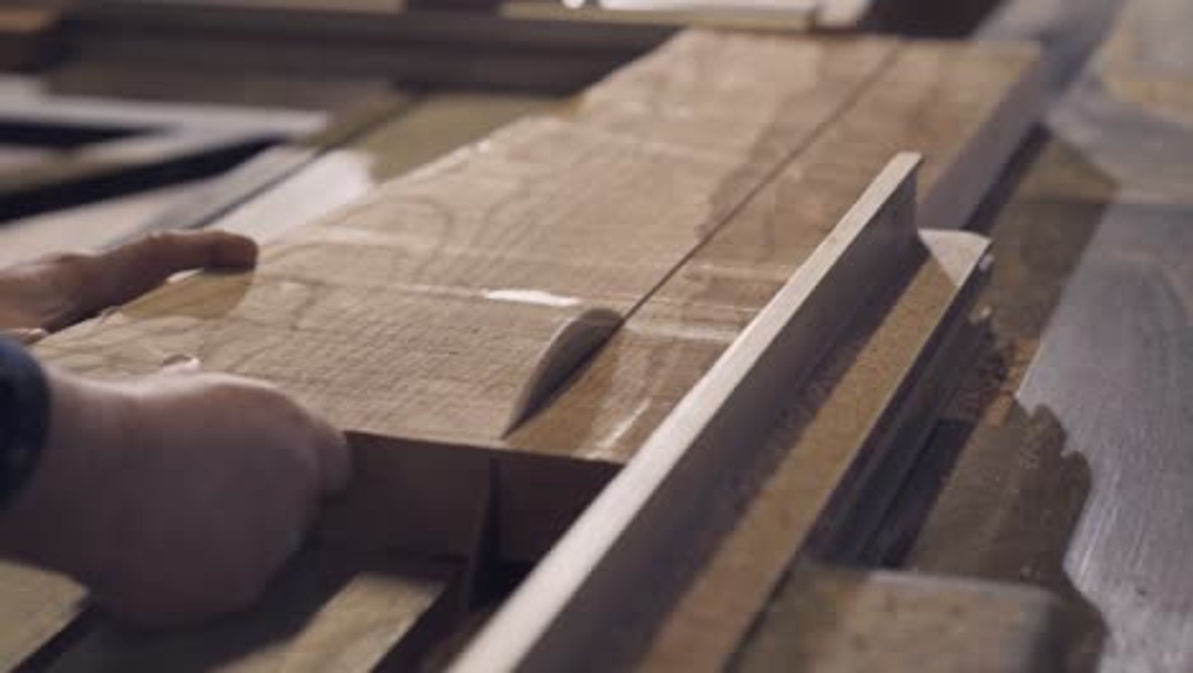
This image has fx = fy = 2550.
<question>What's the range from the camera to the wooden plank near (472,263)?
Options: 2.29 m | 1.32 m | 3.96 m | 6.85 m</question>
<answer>1.32 m</answer>
